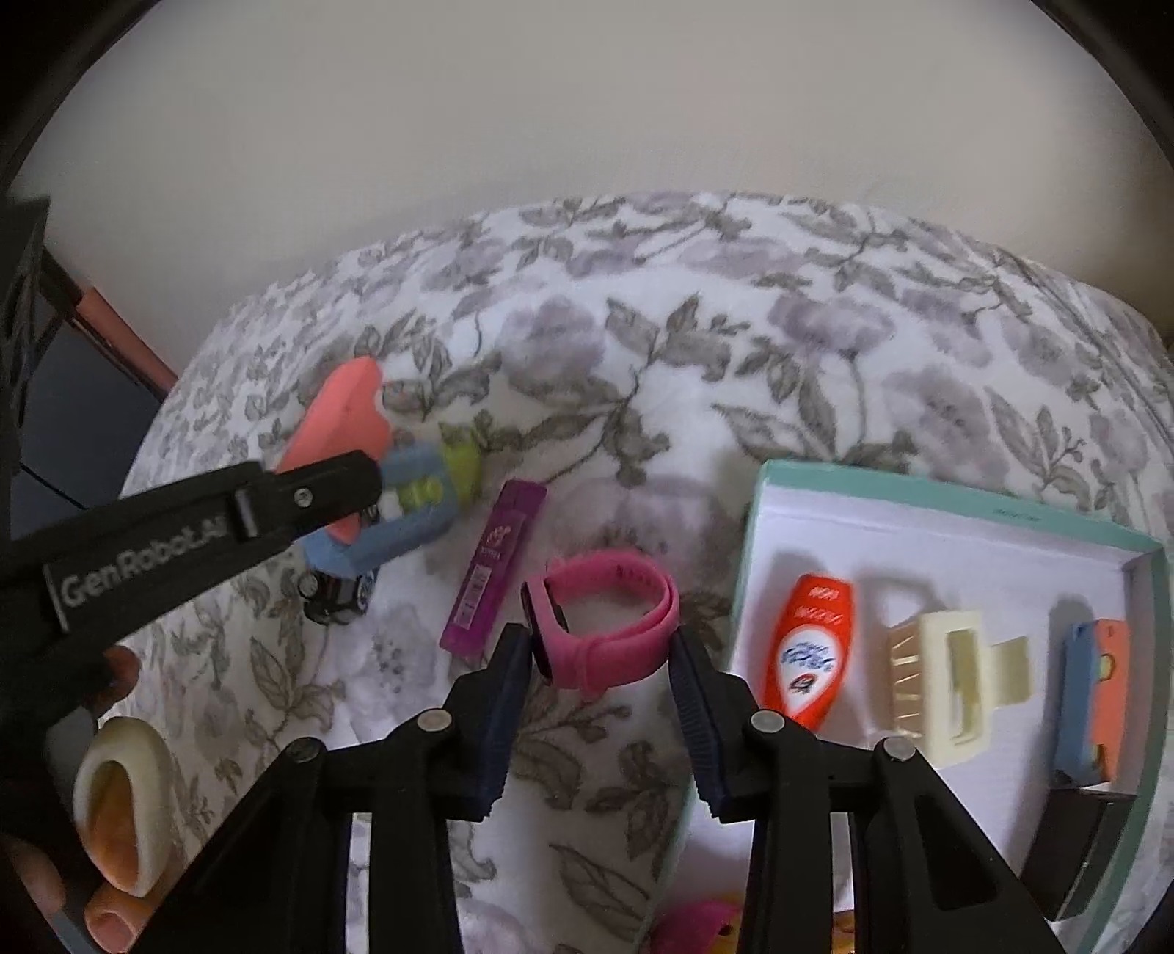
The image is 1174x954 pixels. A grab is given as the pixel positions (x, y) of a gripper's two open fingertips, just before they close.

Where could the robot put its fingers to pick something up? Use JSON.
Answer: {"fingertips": [[459, 557], [537, 581]]}

